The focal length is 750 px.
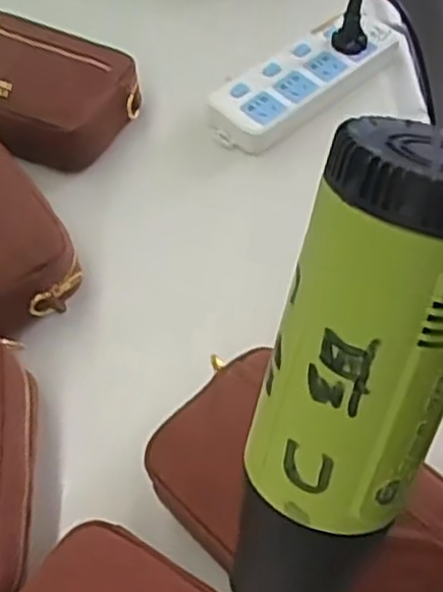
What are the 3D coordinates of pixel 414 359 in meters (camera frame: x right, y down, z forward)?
(0.066, 0.021, 0.256)

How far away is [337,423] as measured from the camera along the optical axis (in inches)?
10.75

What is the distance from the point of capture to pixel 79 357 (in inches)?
22.63

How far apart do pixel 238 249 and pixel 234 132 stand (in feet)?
0.369

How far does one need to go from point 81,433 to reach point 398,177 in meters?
0.380

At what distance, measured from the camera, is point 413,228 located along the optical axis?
9.18 inches

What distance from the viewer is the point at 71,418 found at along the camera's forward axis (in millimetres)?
553

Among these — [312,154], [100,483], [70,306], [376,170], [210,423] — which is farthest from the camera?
[312,154]

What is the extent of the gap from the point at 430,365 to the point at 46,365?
0.372 m

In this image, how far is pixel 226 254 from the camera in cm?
63.9

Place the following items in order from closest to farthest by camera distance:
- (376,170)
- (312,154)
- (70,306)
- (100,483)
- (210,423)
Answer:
(376,170) < (210,423) < (100,483) < (70,306) < (312,154)

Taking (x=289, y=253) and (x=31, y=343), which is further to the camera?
(x=289, y=253)

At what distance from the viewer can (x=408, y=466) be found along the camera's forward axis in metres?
0.284

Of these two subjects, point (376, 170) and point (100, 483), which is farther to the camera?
point (100, 483)

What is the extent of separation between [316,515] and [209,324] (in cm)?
31.9

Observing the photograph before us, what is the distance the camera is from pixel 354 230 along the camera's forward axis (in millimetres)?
244

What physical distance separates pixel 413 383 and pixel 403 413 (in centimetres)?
1.3

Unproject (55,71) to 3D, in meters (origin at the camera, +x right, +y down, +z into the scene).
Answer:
(-0.148, -0.200, 0.662)

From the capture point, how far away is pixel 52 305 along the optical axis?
0.578 meters

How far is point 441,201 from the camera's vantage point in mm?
230

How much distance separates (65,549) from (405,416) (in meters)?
0.261

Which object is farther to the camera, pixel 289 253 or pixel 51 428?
pixel 289 253

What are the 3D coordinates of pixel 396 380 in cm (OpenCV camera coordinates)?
(6.1, 2.9, 26.0)
